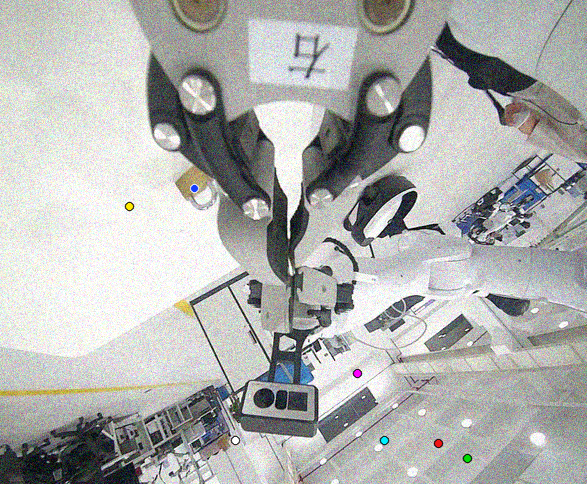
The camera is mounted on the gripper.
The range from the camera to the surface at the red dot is 12.7 feet.
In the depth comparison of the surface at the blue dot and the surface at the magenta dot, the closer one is the surface at the blue dot.
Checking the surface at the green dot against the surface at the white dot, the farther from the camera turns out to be the surface at the white dot.
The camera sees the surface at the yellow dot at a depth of 1.0 feet.
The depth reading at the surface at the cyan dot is 16.1 feet.
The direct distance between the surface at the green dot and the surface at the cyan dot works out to 7.1 feet.
